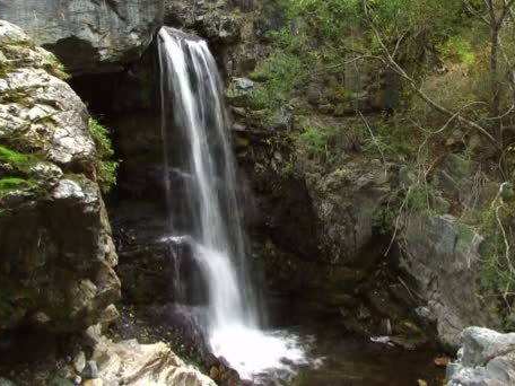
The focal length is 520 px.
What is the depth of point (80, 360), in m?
4.430
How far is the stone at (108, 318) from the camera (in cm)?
536.1
